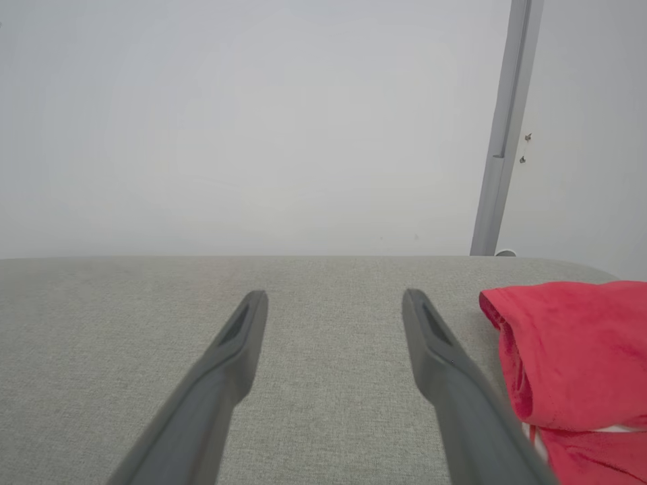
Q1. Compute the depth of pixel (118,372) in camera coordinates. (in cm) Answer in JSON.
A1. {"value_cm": 27.6}

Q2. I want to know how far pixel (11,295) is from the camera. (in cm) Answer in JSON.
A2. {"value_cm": 40.7}

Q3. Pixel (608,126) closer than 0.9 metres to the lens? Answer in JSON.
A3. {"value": true}

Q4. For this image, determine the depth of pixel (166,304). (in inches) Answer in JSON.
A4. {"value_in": 14.3}

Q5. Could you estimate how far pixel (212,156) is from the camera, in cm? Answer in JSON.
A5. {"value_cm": 58.7}

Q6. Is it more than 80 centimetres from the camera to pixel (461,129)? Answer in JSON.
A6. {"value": false}

